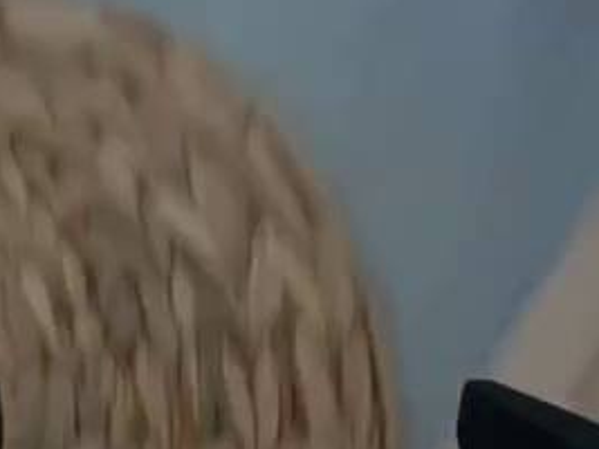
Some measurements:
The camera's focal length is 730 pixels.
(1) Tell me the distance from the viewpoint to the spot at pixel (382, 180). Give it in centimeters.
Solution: Around 26.7 centimetres
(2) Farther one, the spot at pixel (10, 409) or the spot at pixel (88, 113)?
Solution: The spot at pixel (88, 113)
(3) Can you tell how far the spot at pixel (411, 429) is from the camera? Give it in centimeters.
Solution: Around 23.2 centimetres
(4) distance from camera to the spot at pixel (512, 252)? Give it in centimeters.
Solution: Around 25.8 centimetres
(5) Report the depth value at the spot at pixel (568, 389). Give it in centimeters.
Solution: Around 24.0 centimetres
